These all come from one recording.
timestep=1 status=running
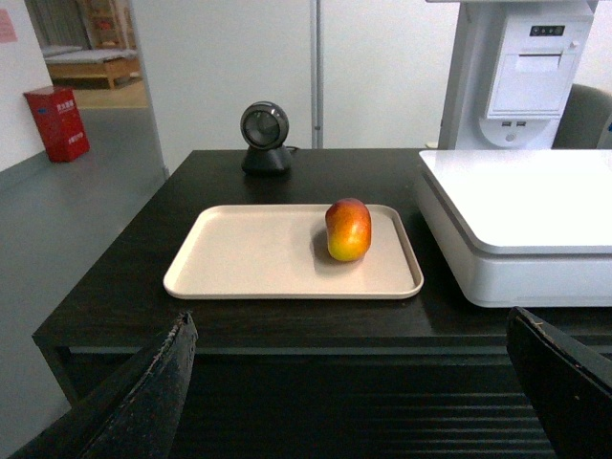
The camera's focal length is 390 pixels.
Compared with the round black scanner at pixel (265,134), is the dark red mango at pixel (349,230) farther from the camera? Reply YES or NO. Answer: NO
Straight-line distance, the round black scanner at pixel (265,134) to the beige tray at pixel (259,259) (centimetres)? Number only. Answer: 32.4
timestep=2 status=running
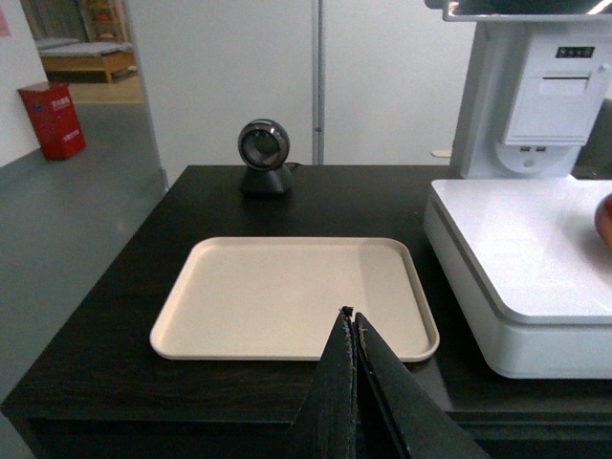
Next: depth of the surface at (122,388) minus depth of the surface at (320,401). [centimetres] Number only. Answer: 29.4
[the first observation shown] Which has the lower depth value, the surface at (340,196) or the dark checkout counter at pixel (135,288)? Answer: dark checkout counter at pixel (135,288)
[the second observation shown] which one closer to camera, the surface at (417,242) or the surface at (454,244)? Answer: surface at (454,244)
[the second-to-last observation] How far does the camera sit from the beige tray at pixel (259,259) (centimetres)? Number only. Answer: 50.2
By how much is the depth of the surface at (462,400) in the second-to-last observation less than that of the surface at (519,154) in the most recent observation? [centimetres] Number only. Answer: 18.2
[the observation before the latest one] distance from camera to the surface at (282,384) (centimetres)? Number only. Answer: 40.6
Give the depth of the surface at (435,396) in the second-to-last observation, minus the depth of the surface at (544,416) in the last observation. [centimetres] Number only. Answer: 7.5
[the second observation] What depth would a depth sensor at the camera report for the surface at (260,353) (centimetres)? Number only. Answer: 38.5
